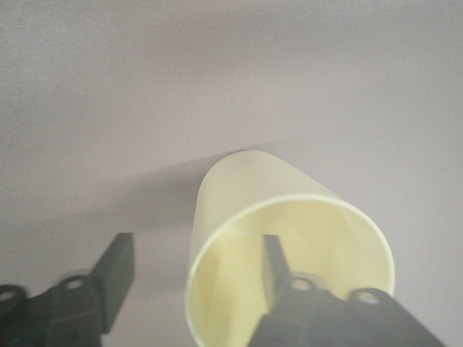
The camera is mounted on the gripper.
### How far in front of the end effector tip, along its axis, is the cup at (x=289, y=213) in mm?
Roughly 40 mm ahead of the tips.

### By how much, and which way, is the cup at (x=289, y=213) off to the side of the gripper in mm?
For the cup at (x=289, y=213): 51 mm right.

